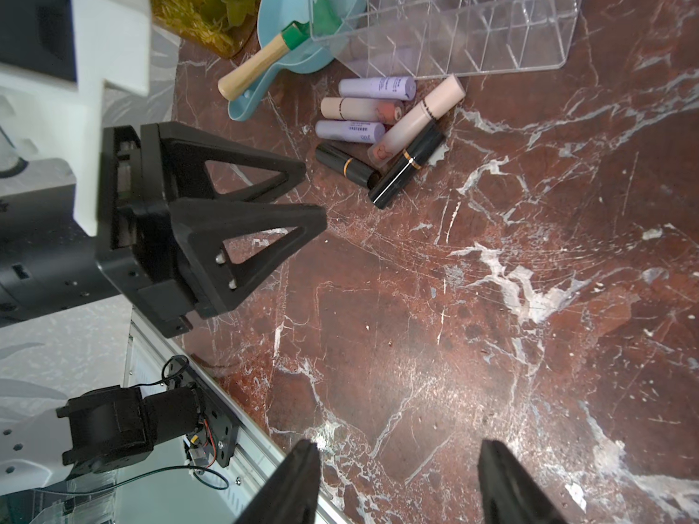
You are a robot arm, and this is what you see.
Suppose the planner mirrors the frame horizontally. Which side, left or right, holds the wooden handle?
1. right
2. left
1.
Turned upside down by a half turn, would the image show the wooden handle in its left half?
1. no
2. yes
1.
